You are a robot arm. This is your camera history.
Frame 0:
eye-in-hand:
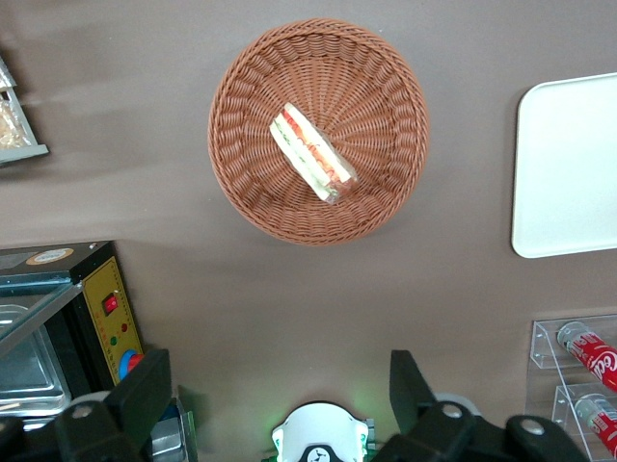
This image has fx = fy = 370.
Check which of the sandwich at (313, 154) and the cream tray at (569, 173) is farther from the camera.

cream tray

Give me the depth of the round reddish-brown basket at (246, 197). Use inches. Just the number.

21.3

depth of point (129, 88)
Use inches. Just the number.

20.8

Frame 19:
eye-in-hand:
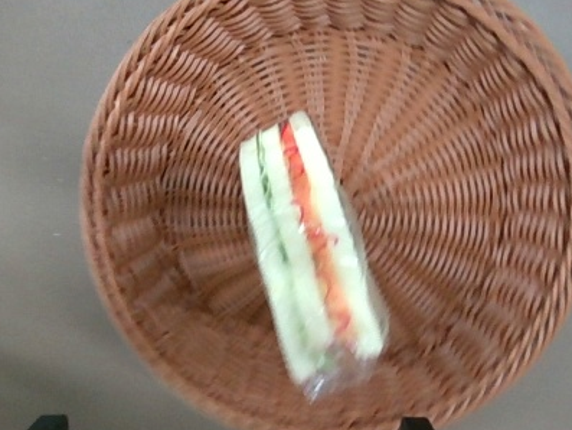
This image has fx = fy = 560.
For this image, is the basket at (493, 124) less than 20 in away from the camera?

Yes.

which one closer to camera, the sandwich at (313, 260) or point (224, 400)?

sandwich at (313, 260)

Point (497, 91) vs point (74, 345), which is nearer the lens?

point (497, 91)

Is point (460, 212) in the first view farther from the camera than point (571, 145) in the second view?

Yes.

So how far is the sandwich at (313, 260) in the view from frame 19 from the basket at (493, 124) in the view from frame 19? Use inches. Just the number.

5.8

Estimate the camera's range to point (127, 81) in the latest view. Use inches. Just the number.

12.1

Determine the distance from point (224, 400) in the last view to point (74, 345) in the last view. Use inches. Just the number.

5.1

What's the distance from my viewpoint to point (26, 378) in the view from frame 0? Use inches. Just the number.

21.5

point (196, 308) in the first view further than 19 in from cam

Yes.

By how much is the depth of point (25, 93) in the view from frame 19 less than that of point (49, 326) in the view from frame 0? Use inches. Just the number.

5.5

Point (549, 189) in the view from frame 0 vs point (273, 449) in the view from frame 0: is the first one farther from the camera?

No.

